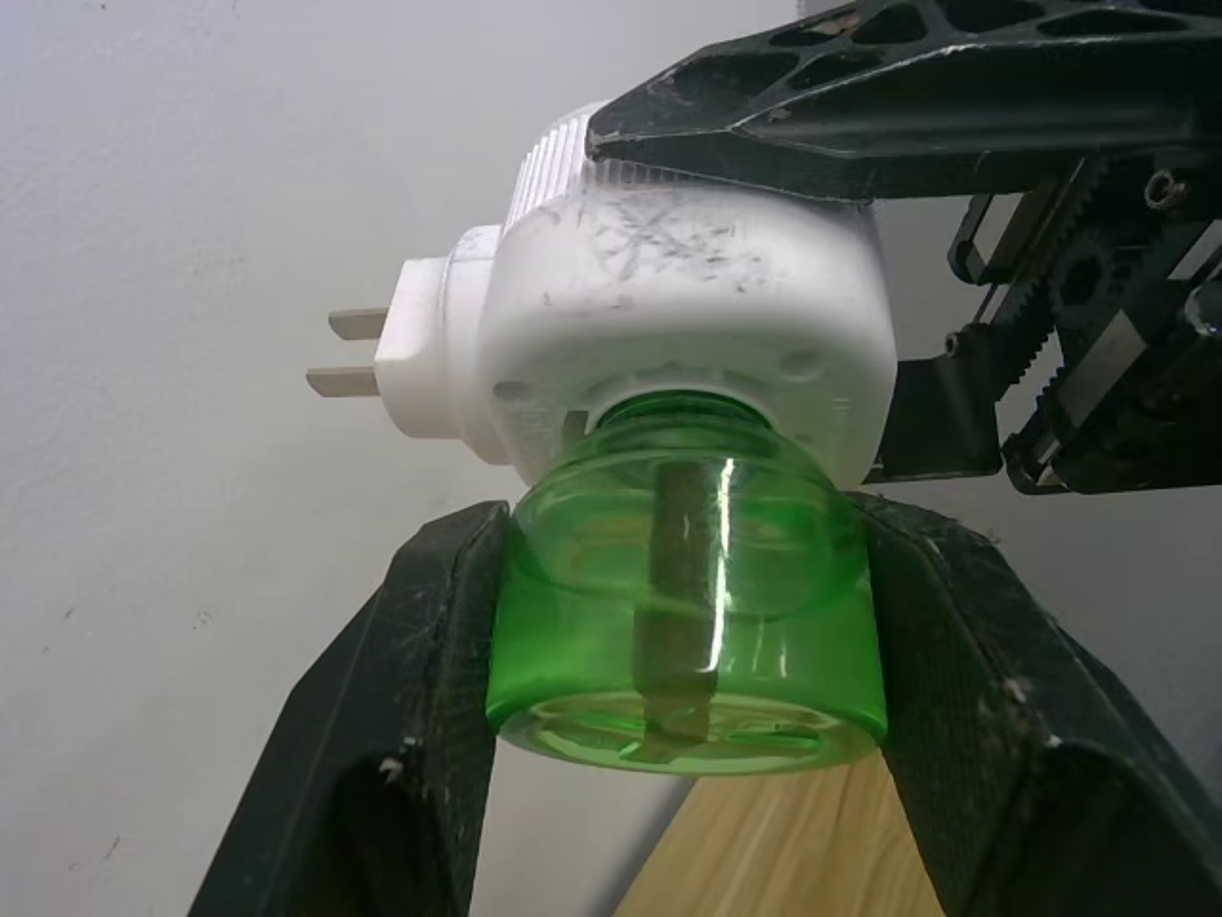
the small green bottle measured width: 4 cm.
camera depth of the small green bottle: 7 cm.
